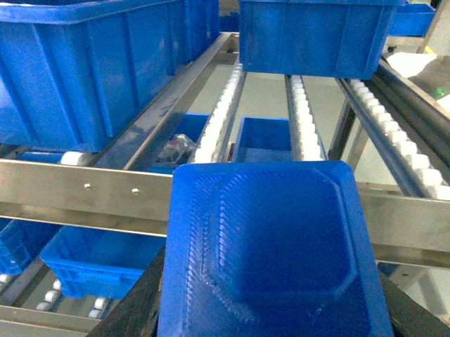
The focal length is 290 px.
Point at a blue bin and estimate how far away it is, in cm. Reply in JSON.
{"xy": [316, 36], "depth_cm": 62.9}
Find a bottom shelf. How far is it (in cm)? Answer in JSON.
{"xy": [85, 193], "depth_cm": 32.1}
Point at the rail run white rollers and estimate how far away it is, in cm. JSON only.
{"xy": [219, 119], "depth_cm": 48.3}
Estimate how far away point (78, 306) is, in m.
0.769
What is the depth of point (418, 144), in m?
0.475
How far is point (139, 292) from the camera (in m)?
0.069
